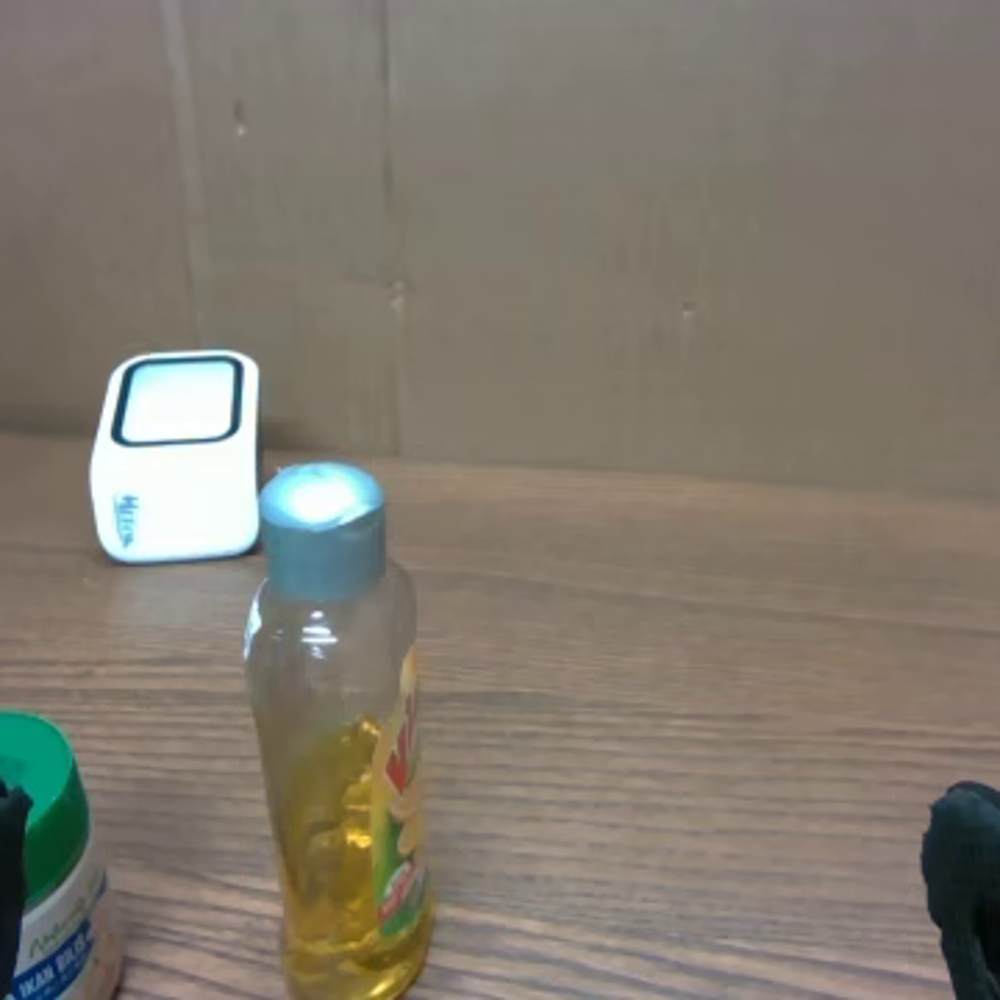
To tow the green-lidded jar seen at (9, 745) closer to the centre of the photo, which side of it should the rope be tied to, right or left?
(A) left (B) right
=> (B) right
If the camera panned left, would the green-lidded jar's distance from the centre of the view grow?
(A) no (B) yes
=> (A) no
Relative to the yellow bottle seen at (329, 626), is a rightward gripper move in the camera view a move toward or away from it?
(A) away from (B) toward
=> (A) away from
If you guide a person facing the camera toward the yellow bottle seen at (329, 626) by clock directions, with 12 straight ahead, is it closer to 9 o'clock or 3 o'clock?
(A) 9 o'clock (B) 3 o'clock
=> (B) 3 o'clock
